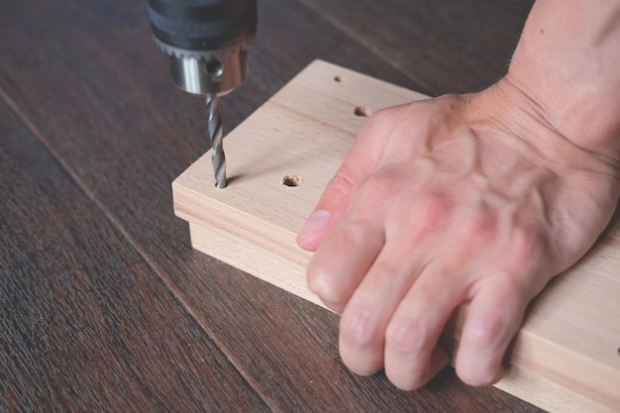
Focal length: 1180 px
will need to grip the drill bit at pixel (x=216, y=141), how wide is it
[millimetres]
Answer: 5mm.
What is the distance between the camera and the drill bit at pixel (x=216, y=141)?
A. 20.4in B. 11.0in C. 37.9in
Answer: A
